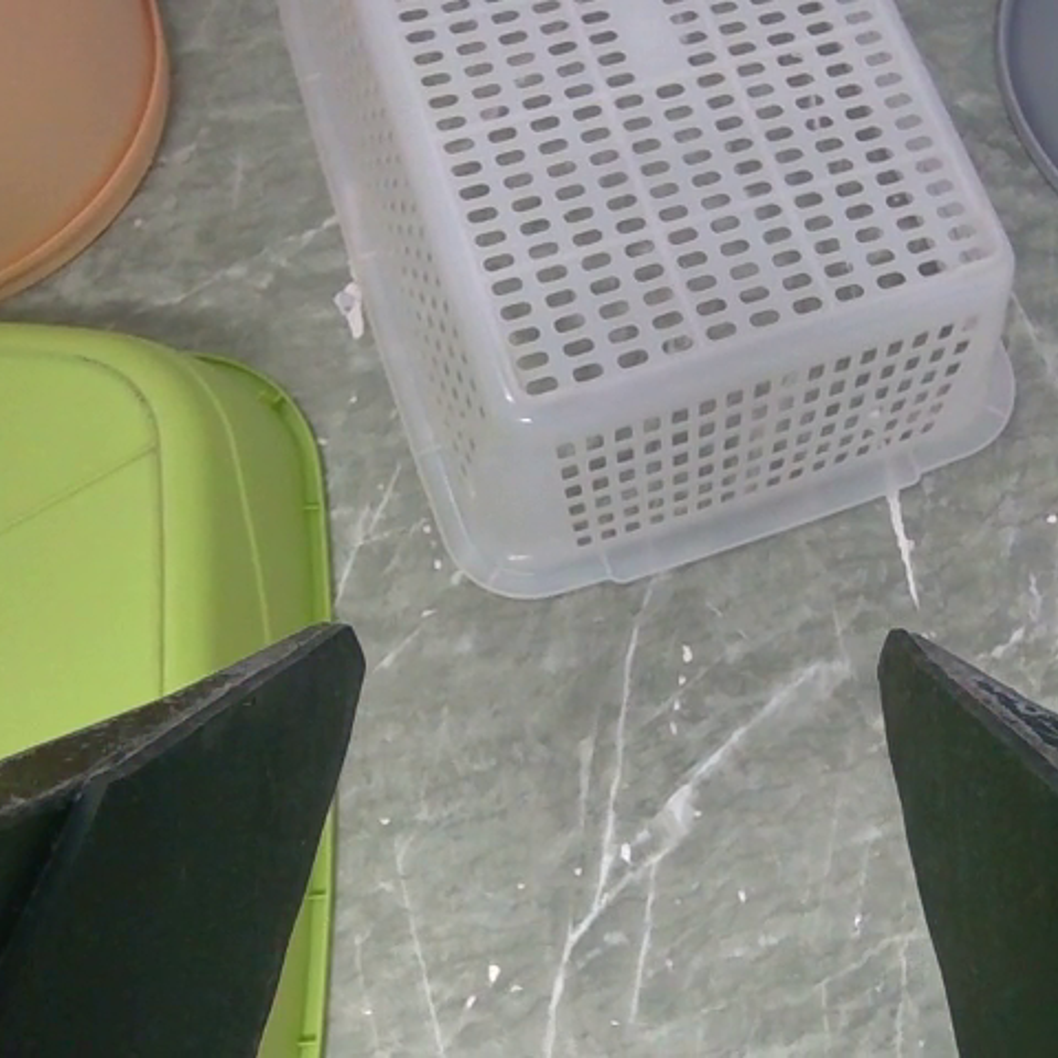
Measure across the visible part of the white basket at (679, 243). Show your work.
Real size ≈ 25.0 cm
Opposite edges: (371, 318), (952, 130)
Size in pixels = sqrt((952 - 371)^2 + (318 - 130)^2) = 611 px
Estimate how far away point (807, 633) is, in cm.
40.2
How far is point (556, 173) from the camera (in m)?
0.337
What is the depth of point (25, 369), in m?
0.327
